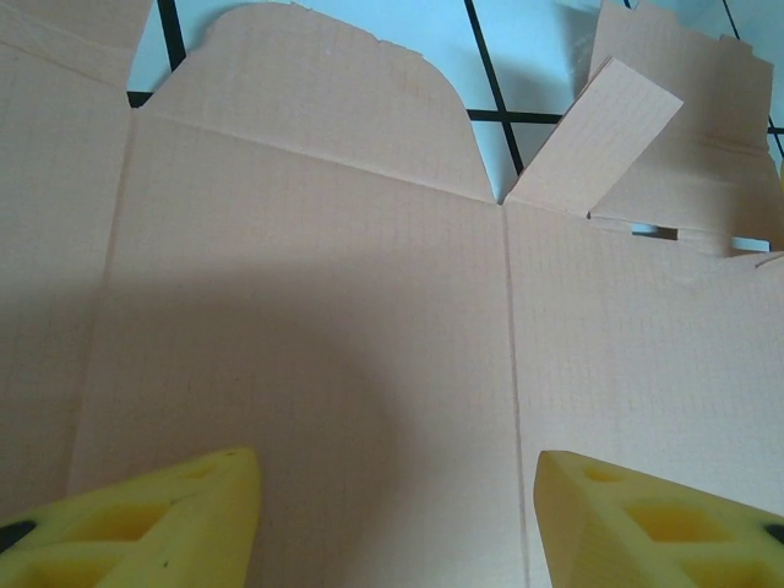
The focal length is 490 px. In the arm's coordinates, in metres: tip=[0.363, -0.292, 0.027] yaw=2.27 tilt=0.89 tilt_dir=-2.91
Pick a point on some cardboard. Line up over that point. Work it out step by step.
Cardboard: at (271, 260)
Spot straight below the gripper: (356, 469)
Error right in the picture ≈ -0.023 m
Error up in the picture ≈ 0.046 m
Picture right, in the arm's axes = (cos(yaw), sin(yaw)) = (cos(2.27), sin(2.27)) = (-0.644, 0.765)
Picture up, in the arm's axes = (-sin(yaw), cos(yaw)) = (-0.765, -0.644)
Move = error right · picture right + error up · picture up = -0.023 · (-0.644, 0.765) + 0.046 · (-0.765, -0.644) = (-0.020, -0.047) m
Goal = tip + move = (0.363, -0.292) + (-0.020, -0.047) = (0.343, -0.339) m
Length of the move = √((-0.020)² + (-0.047)²) = 0.051 m
Lined up to begin with (within 0.02 m)? 0.051 ≥ 0.02, so no
